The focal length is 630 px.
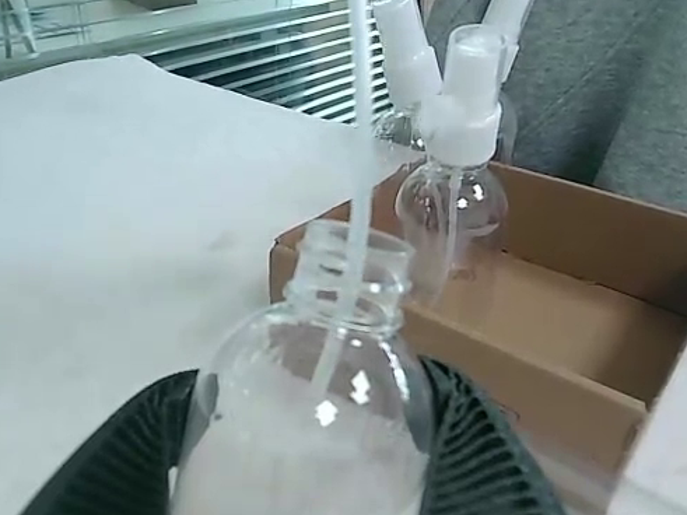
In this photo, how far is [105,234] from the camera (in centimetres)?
37.2

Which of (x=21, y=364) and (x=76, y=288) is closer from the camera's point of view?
(x=21, y=364)

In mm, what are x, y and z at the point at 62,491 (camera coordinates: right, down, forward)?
(-40, 33, 87)

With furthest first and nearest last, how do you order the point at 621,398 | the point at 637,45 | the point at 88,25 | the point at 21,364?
the point at 88,25
the point at 637,45
the point at 21,364
the point at 621,398

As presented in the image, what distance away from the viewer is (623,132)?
424 mm

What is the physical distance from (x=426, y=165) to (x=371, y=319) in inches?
4.95

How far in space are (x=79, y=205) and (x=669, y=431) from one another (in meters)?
0.351

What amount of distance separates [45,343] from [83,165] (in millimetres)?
206

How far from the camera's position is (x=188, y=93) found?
0.612 meters

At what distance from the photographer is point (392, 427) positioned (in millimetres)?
116

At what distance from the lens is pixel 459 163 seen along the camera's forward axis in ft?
0.722

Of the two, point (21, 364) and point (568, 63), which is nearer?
point (21, 364)

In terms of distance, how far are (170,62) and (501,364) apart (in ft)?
2.563

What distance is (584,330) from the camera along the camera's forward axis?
312mm

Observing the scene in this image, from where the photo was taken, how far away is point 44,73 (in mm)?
646

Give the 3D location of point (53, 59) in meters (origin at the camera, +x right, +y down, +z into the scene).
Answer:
(-0.346, -0.237, 0.754)

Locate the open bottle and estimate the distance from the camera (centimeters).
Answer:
(302,456), 11.4 centimeters

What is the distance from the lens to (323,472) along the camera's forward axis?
0.375 feet
